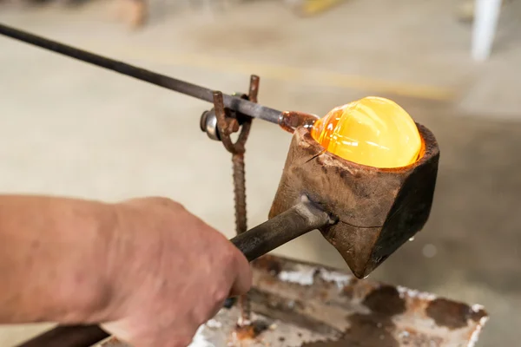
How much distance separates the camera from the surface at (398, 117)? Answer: The range from the camera to the surface at (398, 117) is 59.3 cm.
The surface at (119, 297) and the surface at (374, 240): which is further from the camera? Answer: In this photo, of the surface at (119, 297) and the surface at (374, 240), the more distant one is the surface at (374, 240).
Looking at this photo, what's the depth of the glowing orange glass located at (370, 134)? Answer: The depth of the glowing orange glass located at (370, 134) is 58.6 cm.
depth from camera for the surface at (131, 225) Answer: The range from the camera to the surface at (131, 225) is 48.5 cm.
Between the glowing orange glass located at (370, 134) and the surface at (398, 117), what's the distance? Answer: In the real scene, the glowing orange glass located at (370, 134) and the surface at (398, 117) are separated by 2.5 cm, point to point.
